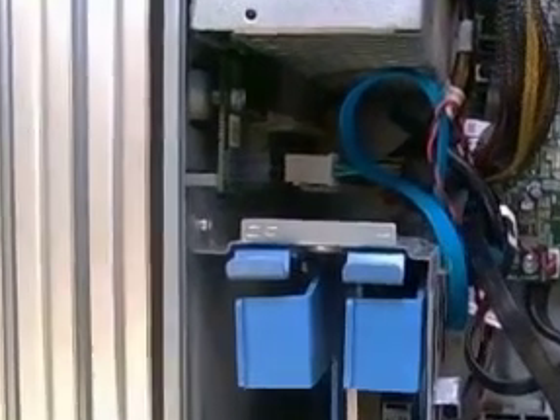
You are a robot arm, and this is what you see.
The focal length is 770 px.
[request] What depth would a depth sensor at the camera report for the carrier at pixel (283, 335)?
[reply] The depth is 220 millimeters.
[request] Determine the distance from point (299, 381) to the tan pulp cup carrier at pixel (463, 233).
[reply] I can't tell, because I don't see any tan pulp cup carrier.
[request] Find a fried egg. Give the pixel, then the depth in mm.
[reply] I don't see the fried egg anywhere in the frame.
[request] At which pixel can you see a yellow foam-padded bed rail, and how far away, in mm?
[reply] I can't see the yellow foam-padded bed rail here.
